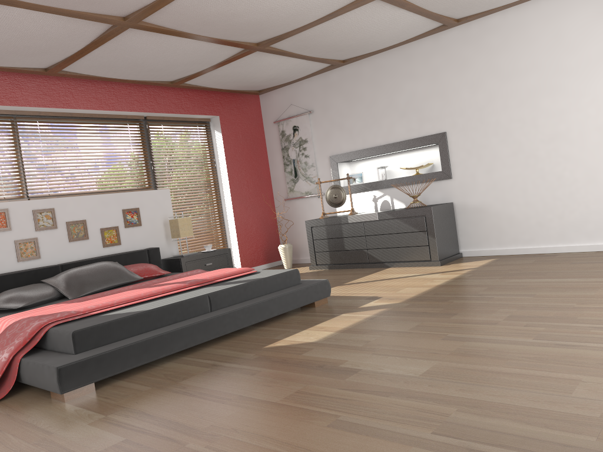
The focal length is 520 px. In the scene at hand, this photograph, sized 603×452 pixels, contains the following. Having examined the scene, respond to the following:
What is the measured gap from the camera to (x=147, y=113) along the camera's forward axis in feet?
19.8

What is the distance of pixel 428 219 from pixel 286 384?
330 centimetres

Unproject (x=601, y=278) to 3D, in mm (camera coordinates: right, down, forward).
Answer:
(2107, 370, 3668)

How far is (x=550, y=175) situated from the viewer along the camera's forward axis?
5.02m

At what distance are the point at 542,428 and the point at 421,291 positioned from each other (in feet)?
8.06

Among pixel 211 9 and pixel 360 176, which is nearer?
pixel 211 9

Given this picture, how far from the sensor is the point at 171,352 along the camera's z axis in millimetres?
3041

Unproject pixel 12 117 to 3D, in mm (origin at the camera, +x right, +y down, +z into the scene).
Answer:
(-2810, -1055, 5069)

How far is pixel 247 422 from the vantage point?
2.02 meters

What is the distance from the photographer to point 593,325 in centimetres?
263

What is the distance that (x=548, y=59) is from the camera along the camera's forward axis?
4908mm

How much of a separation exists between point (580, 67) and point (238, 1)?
3147 millimetres

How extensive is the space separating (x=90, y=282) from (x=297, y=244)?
3359 mm

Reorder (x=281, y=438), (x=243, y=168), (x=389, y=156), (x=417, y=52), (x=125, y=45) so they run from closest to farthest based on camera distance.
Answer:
(x=281, y=438) → (x=125, y=45) → (x=417, y=52) → (x=389, y=156) → (x=243, y=168)

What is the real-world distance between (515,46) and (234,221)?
385cm

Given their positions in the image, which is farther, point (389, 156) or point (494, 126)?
point (389, 156)

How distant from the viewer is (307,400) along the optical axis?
2165 mm

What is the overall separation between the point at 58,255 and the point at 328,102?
363cm

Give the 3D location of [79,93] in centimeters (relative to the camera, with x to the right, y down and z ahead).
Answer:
(-230, -137, 540)

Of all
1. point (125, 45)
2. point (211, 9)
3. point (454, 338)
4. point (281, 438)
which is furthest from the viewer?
point (125, 45)

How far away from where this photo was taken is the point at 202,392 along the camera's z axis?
8.04ft

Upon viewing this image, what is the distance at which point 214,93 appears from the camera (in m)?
6.77

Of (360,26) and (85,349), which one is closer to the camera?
(85,349)
